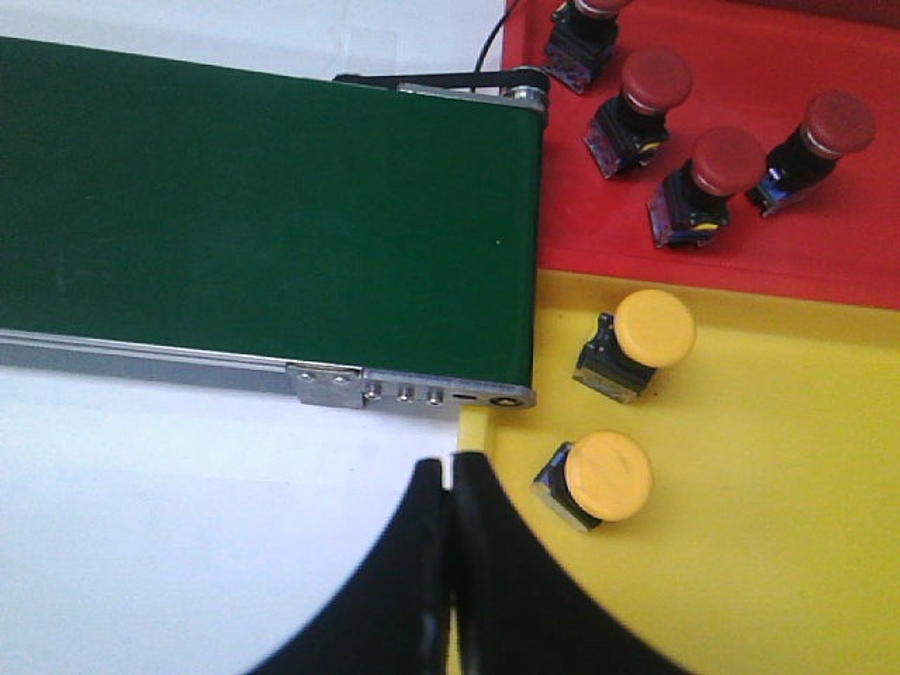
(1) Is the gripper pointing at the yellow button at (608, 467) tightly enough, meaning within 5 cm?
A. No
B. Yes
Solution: A
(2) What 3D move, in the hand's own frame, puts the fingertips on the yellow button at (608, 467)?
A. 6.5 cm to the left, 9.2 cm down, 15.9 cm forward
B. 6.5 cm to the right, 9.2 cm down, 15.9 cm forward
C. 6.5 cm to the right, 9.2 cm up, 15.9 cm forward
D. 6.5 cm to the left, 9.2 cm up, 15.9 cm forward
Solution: B
